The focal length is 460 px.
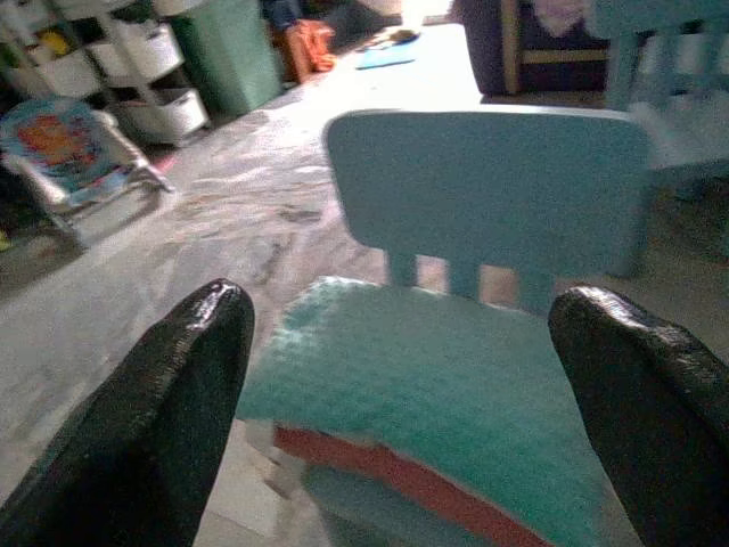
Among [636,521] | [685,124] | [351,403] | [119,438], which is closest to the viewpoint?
[119,438]

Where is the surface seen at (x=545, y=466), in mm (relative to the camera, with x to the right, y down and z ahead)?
(161, 174, 411)

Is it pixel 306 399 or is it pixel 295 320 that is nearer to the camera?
pixel 306 399

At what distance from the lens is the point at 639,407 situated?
73 millimetres

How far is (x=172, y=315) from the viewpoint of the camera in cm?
8.7

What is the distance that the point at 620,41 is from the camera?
1045mm

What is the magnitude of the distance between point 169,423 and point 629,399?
7.2 cm

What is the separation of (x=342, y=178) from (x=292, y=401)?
29.8cm

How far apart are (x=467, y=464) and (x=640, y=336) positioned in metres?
0.395

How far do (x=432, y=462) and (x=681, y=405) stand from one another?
416 mm

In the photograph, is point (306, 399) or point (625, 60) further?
point (625, 60)

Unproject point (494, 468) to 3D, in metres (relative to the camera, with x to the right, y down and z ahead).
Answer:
(0.119, 0.180, 0.419)

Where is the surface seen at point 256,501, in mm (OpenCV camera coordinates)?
(-218, 469, 939)

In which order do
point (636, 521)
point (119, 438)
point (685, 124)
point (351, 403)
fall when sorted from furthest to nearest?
point (685, 124), point (351, 403), point (636, 521), point (119, 438)

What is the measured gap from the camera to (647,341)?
7.4cm

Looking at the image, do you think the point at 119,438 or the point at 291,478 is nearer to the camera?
the point at 119,438

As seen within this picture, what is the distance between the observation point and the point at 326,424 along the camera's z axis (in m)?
0.505

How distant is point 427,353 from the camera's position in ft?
1.686

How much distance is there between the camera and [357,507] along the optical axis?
0.581 metres

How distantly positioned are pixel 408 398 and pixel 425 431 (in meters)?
0.038

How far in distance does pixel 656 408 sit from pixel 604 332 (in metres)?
0.017

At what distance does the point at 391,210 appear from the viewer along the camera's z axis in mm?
620

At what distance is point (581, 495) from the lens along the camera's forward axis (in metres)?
0.400
